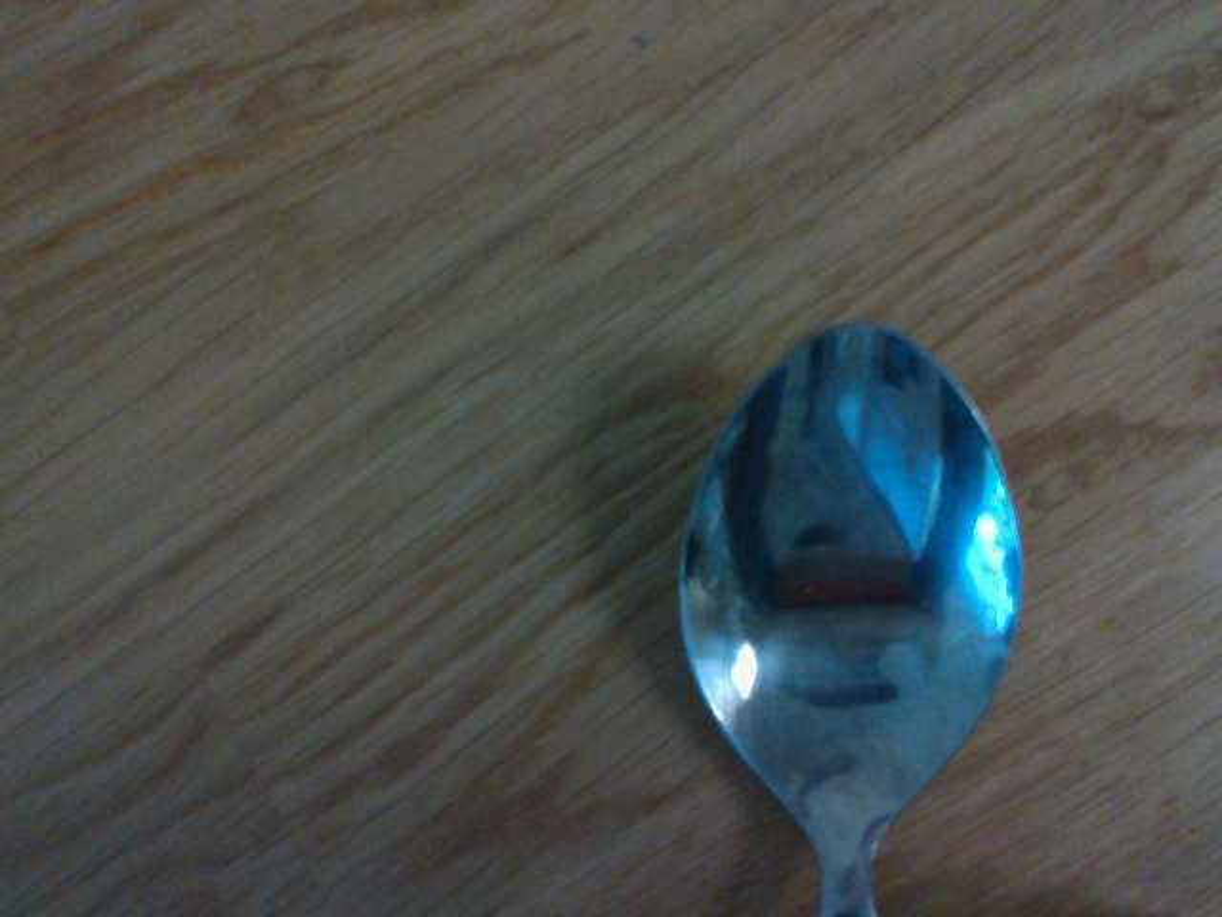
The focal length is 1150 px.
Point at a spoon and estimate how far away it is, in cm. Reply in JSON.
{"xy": [850, 581], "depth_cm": 14.0}
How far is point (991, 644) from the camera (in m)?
0.140
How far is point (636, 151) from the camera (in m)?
0.171
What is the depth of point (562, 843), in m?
0.151
